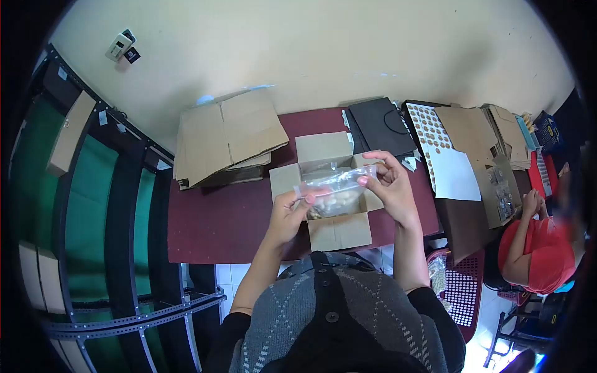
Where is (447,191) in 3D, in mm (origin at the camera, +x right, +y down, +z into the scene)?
(588, 9, 606)

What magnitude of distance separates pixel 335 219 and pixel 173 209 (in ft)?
2.35

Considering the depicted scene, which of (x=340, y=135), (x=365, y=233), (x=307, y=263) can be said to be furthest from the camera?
(x=340, y=135)

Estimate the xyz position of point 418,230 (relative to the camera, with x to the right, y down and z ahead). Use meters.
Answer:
(0.214, 0.075, 0.295)

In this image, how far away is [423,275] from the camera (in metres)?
0.32

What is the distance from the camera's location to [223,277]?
136.9cm

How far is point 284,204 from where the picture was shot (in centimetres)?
32.1

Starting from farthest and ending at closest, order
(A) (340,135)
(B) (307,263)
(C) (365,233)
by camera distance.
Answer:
(A) (340,135), (C) (365,233), (B) (307,263)

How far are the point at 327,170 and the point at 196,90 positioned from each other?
93.0 centimetres

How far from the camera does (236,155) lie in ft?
2.04

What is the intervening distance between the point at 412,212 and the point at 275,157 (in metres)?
0.62

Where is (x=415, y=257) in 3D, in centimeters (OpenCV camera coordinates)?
(21.9, 13.2, 30.4)

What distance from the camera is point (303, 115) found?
83.1 cm

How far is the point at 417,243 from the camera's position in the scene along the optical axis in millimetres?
299

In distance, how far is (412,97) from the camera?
2.612 feet

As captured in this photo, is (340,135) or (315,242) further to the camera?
(340,135)

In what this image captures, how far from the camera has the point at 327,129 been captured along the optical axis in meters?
0.80

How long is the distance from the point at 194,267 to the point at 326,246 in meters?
1.26

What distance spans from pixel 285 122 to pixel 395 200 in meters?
0.67

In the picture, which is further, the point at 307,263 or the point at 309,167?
the point at 309,167

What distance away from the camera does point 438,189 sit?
0.63 metres

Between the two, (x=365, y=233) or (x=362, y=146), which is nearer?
(x=365, y=233)

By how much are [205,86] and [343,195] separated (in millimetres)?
1030
